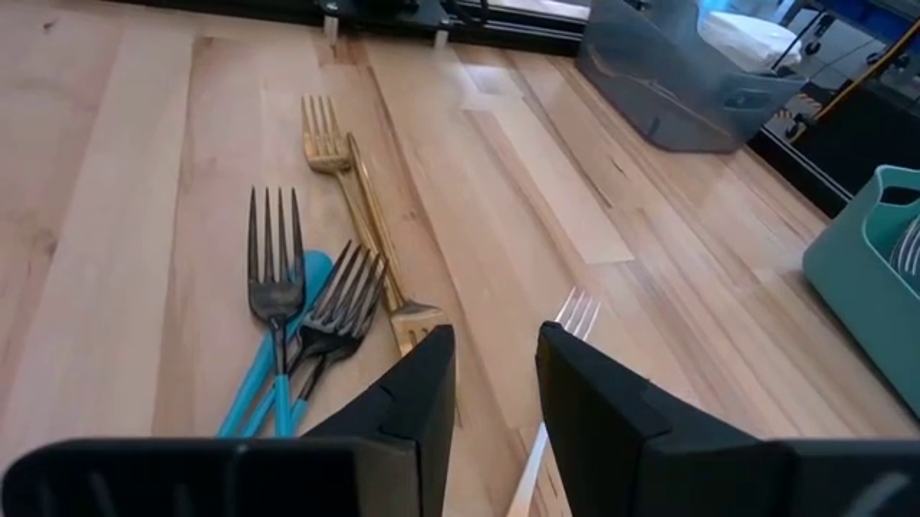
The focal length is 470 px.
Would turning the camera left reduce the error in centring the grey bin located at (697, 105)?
no
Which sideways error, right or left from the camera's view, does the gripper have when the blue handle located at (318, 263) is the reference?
right
